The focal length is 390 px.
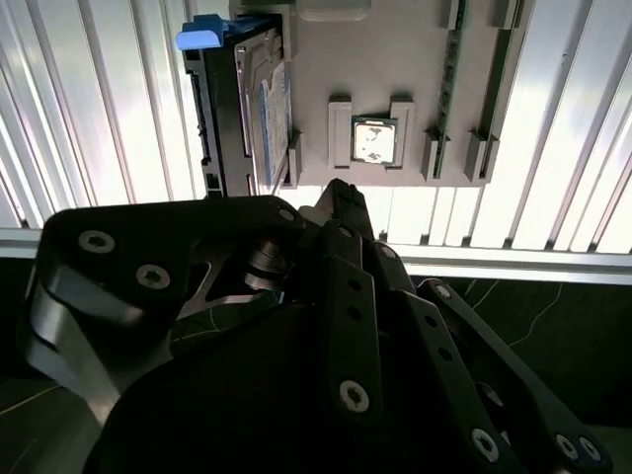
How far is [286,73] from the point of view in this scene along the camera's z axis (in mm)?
280

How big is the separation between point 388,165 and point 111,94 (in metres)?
0.24

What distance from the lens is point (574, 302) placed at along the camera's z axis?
1.41 metres

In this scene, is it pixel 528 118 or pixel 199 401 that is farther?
pixel 528 118

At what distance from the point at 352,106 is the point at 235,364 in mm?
271

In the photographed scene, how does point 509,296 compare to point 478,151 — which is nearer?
point 478,151

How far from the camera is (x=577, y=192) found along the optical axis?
342 millimetres

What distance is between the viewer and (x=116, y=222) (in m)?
0.08

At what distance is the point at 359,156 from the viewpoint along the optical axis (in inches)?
12.69

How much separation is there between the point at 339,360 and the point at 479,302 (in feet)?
5.04

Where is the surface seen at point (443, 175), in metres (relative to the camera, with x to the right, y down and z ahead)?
(0.110, -0.051, 0.334)

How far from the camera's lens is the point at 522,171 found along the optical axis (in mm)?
336

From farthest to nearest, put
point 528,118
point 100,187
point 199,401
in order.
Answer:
point 100,187 → point 528,118 → point 199,401

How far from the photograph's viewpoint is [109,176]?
1.173ft

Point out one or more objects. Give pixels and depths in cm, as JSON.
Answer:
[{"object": "grey holder tray", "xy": [395, 60], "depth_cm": 28.8}, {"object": "ribbed aluminium table", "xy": [98, 98], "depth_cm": 32.1}, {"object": "square processor chip", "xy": [373, 140], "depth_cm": 31.2}, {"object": "thin green memory strip", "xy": [455, 60], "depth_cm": 26.7}, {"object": "disk", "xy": [260, 108], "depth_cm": 19.5}]

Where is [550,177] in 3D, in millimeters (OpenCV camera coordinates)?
(205, -51, 337)

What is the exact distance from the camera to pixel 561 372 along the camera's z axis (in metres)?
1.62

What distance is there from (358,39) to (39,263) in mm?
271
